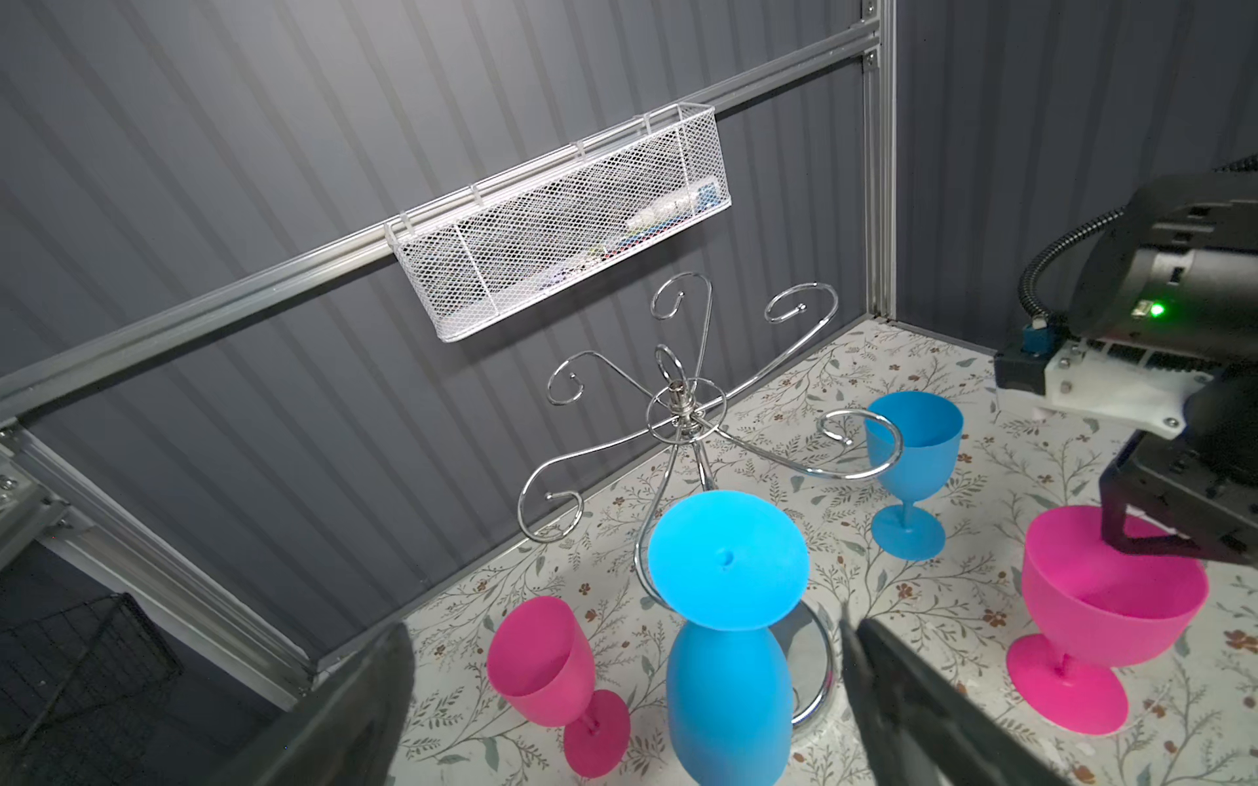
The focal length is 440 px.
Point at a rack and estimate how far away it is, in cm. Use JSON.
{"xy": [487, 260], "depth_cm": 45.8}
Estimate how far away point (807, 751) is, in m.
0.40
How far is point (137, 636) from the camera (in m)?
0.34
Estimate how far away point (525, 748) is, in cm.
47.2
